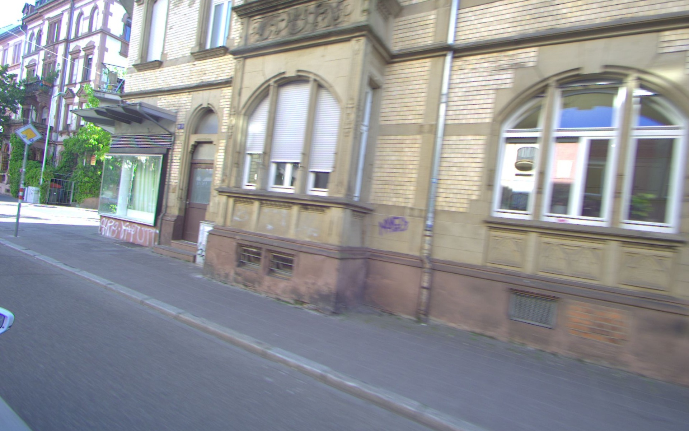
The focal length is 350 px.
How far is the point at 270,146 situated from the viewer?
7027 millimetres

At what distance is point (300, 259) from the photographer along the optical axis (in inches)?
241

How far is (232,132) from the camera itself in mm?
7337

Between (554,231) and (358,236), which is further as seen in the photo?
(358,236)

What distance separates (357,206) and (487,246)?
222 cm

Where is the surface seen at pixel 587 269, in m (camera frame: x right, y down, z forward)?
(3.47, 0.61, 5.09)

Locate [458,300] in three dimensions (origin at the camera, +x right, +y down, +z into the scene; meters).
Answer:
(1.84, 1.20, 5.82)

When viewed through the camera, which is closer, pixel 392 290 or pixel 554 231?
pixel 554 231

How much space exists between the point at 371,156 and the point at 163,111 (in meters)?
6.71

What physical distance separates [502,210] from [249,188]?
4.93 m

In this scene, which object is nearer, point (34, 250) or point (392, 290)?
point (392, 290)

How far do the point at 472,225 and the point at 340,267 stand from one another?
2.29m

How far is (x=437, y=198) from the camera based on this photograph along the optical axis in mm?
6196

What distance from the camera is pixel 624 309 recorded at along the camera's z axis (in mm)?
4716

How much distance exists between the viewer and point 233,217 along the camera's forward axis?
731 centimetres

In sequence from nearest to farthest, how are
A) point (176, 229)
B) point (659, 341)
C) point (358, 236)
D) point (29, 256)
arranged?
1. point (659, 341)
2. point (358, 236)
3. point (29, 256)
4. point (176, 229)

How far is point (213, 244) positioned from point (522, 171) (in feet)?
29.0

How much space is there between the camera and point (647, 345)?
4.56 m

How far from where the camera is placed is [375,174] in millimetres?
6746

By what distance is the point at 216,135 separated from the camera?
950 centimetres

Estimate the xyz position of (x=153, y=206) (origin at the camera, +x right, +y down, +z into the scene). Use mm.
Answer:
(-6323, -595, 11615)

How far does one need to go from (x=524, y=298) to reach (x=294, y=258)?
3854 mm

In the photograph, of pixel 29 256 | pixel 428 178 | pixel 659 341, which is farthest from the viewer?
pixel 29 256
